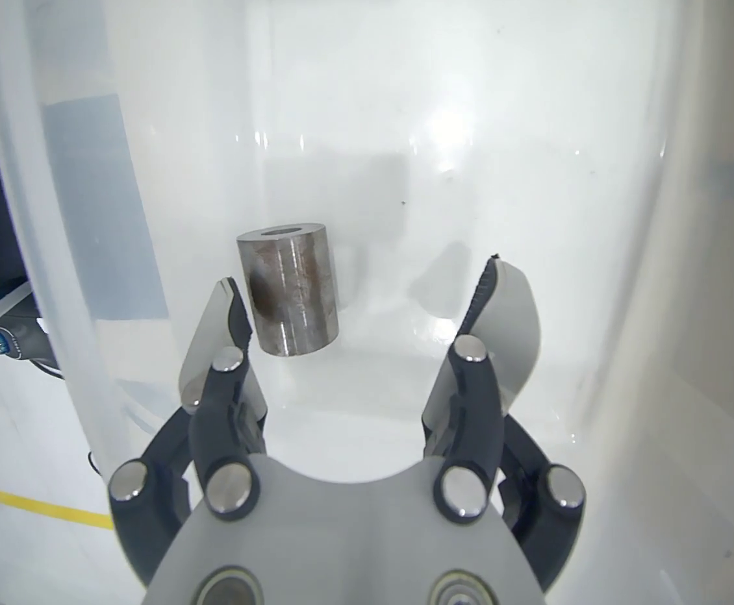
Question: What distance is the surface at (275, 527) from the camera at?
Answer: 56 mm

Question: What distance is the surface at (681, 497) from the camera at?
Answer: 139 mm

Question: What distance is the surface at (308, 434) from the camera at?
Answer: 197 mm

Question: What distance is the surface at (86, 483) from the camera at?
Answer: 923 mm

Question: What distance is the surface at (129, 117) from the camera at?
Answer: 136 mm

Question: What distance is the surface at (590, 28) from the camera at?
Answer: 101 mm

